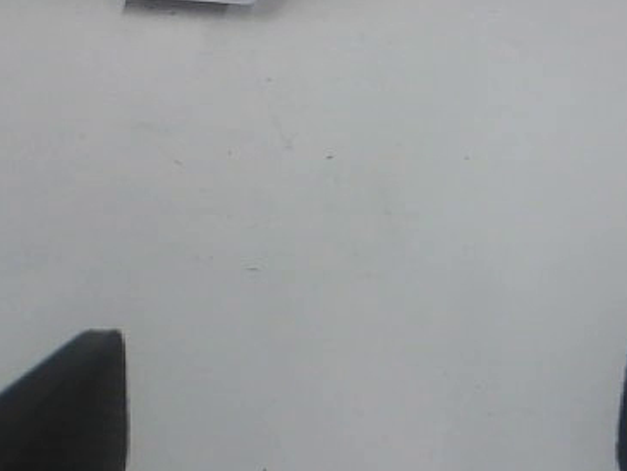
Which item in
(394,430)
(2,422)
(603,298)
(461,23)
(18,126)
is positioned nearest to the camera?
(2,422)

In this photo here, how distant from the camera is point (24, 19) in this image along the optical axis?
534mm

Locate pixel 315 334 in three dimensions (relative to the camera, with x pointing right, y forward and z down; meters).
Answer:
(0.001, 0.402, 0.045)

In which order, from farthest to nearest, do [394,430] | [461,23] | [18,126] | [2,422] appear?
[461,23] > [18,126] > [394,430] > [2,422]

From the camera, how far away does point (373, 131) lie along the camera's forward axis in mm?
474

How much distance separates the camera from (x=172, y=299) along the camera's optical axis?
41.6 cm

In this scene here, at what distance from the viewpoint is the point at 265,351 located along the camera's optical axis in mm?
399

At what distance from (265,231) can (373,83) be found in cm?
12.0

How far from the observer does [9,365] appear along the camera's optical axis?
1.310 ft

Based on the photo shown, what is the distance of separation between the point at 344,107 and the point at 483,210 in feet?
0.340

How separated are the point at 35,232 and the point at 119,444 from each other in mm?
341

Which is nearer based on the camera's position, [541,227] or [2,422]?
[2,422]

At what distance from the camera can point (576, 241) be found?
0.427 meters

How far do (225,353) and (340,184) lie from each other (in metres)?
0.110

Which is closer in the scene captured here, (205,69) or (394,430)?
(394,430)

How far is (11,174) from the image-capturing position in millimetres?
464

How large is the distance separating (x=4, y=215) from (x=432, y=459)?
24.4cm

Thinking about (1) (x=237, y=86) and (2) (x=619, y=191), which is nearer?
(2) (x=619, y=191)

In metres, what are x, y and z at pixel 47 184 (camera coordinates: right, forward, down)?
(-0.138, 0.459, -0.027)

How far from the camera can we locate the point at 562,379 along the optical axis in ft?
1.264

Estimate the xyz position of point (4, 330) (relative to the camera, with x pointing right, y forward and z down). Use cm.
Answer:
(-14.0, 41.0, 4.3)

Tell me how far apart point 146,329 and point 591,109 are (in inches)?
10.74

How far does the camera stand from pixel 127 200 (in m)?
0.452
